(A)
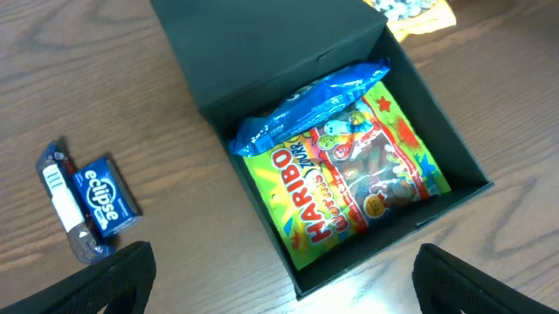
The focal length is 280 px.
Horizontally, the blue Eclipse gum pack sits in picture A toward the left.
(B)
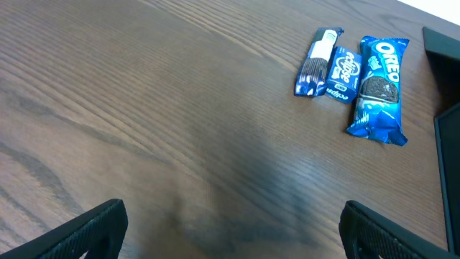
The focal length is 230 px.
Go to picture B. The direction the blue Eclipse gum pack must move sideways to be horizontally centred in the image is left.
